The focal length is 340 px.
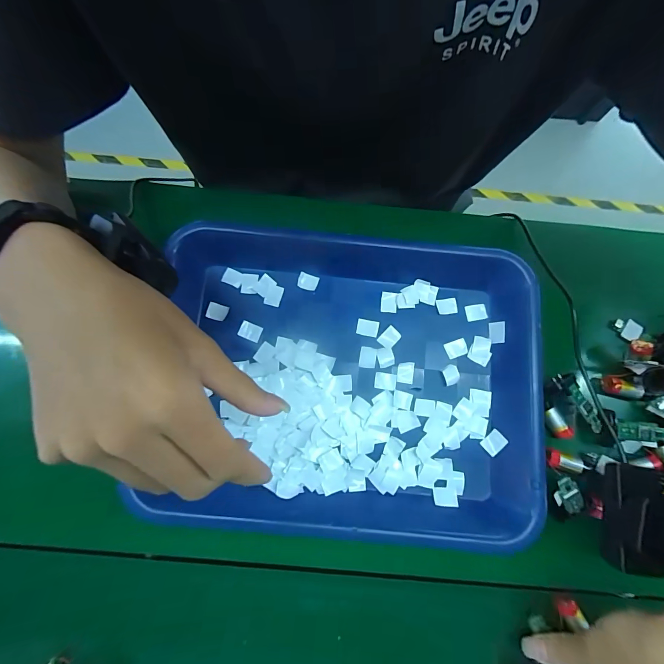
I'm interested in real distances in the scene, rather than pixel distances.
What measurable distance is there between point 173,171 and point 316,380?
122.8 centimetres

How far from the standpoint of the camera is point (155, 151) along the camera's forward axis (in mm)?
1228

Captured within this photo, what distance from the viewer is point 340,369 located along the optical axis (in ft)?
1.03

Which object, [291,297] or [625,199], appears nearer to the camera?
[291,297]

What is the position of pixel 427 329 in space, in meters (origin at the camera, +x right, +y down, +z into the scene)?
(0.092, -0.003, 0.325)

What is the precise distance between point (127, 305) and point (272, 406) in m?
0.09

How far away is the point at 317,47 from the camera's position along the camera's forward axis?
11.83 inches

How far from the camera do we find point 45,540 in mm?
351

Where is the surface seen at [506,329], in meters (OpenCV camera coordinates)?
(0.162, -0.003, 0.315)

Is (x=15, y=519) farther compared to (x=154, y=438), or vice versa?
(x=15, y=519)

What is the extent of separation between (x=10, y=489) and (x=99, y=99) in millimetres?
369

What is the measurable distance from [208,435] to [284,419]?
14.8 centimetres

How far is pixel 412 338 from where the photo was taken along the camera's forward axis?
1.055 feet

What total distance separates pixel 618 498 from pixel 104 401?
323mm

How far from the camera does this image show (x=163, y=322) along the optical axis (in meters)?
0.17

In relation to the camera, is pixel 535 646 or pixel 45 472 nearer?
pixel 535 646

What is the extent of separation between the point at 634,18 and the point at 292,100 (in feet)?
0.84

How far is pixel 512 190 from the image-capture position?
1.24 metres

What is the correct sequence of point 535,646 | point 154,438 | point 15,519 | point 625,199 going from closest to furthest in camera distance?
point 154,438
point 535,646
point 15,519
point 625,199

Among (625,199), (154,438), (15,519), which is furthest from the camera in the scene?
(625,199)

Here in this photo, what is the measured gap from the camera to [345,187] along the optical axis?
0.37m

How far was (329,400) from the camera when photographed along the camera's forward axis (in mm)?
306

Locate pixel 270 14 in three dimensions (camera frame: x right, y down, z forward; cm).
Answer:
(-5.2, -26.7, 28.4)
